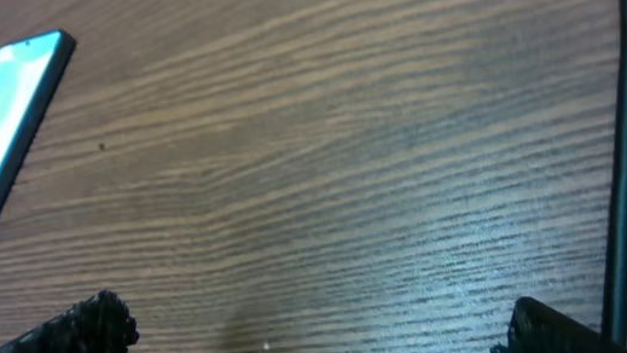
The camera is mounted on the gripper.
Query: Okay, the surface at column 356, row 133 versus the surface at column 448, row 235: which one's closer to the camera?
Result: surface at column 448, row 235
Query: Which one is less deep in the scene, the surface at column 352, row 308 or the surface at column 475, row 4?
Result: surface at column 352, row 308
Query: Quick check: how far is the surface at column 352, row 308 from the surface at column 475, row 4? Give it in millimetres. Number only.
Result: 117
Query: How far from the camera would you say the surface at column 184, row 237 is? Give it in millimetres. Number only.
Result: 155
